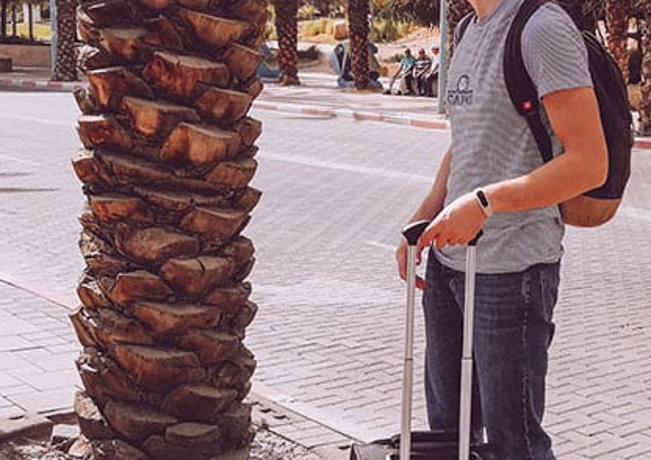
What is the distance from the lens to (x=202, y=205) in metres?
4.53

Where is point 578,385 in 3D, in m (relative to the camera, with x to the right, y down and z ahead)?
(1.29, 0.79, 6.44)

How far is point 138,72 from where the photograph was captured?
4.51 meters

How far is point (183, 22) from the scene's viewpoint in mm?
4470

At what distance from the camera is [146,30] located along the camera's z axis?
447cm

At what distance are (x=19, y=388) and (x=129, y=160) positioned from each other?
1.93 metres

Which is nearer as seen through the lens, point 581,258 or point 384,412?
point 384,412

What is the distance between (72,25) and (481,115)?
44067 mm

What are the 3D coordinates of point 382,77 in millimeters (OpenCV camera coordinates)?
(1992, -5288, 44445)

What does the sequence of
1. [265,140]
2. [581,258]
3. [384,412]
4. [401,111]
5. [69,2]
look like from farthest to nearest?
[69,2]
[401,111]
[265,140]
[581,258]
[384,412]

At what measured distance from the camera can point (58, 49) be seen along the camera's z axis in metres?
43.1

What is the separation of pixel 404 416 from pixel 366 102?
3053 cm

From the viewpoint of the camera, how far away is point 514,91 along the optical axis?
3.18 m

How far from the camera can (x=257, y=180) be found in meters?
15.2

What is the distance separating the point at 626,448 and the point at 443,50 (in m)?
23.0

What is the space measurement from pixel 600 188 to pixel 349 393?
10.6 feet

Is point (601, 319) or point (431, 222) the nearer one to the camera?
point (431, 222)

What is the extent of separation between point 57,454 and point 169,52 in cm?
168

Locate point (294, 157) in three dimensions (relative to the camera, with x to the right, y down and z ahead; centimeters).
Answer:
(-44, -105, 1856)

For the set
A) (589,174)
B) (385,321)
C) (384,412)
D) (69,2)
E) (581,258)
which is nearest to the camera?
(589,174)

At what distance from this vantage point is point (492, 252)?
3249 millimetres

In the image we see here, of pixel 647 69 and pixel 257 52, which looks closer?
pixel 257 52

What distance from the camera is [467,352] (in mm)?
3164
